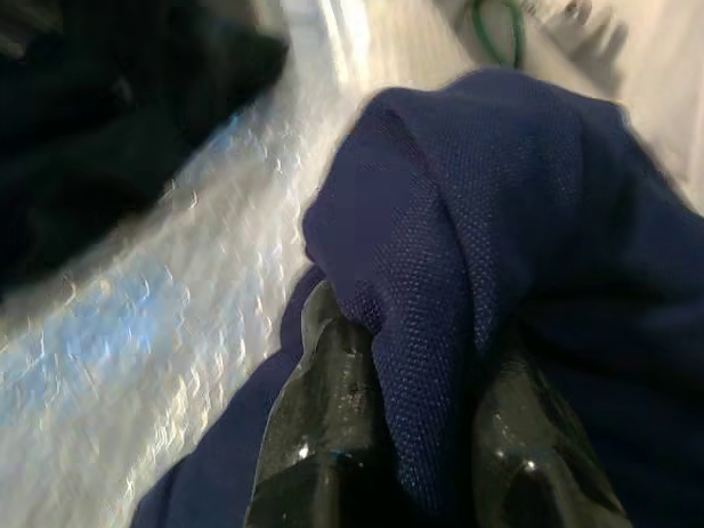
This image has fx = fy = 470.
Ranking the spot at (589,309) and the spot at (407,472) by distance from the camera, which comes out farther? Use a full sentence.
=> Of the spot at (589,309) and the spot at (407,472), the more distant from the viewpoint is the spot at (589,309).
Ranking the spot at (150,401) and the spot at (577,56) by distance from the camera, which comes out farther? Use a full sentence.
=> Of the spot at (150,401) and the spot at (577,56), the more distant from the viewpoint is the spot at (577,56).
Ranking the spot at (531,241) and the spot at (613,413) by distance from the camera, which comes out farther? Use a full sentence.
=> Of the spot at (531,241) and the spot at (613,413), the more distant from the viewpoint is the spot at (613,413).
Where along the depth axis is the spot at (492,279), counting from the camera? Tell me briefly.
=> The spot at (492,279) is at a depth of 6 centimeters.
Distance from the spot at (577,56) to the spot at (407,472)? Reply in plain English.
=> Straight-line distance, the spot at (407,472) to the spot at (577,56): 38 centimeters.
